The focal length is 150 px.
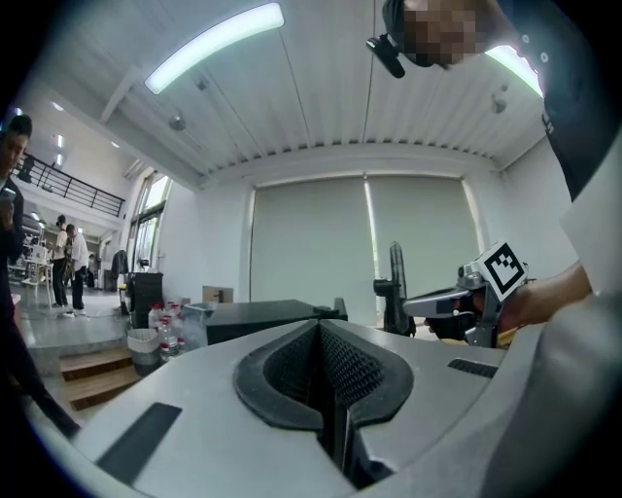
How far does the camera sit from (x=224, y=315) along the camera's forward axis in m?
0.409

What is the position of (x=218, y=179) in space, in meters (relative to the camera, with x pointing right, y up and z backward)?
(-1.606, 1.154, -2.100)

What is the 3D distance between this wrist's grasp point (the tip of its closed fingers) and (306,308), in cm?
48.7

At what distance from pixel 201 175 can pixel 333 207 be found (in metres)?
2.446

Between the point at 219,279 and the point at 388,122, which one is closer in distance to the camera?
the point at 388,122

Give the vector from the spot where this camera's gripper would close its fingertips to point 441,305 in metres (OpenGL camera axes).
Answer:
(0.165, -0.026, -0.043)

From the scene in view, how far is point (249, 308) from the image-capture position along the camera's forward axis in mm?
537

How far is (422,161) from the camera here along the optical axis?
169.0cm

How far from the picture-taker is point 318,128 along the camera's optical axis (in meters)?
1.549

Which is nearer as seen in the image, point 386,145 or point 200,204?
point 386,145

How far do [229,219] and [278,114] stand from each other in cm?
154.1

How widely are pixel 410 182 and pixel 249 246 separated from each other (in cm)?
262.1

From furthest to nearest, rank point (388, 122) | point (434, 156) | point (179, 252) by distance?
point (179, 252)
point (434, 156)
point (388, 122)

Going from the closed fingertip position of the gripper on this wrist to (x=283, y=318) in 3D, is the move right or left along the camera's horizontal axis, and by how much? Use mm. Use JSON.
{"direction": "left", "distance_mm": 97}

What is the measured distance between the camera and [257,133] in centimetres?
153.4

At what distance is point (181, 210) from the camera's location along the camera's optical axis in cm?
223.1

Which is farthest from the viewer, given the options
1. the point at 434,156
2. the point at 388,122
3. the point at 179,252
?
the point at 179,252

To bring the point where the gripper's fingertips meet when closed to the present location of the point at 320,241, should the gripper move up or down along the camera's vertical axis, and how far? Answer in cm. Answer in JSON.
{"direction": "up", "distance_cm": 13.2}

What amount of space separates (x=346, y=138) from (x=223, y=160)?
74.17 inches

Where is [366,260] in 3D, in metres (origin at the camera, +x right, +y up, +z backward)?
(0.694, -0.164, -1.825)

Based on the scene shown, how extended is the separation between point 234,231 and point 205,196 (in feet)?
3.396

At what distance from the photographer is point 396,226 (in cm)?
183.0

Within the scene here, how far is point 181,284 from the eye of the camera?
76.69 inches

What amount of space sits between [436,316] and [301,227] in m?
1.935

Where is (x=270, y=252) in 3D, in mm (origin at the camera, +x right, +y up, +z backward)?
(-603, -69, -2036)

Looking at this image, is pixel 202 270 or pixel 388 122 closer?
pixel 388 122

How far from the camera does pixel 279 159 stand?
1.923 meters
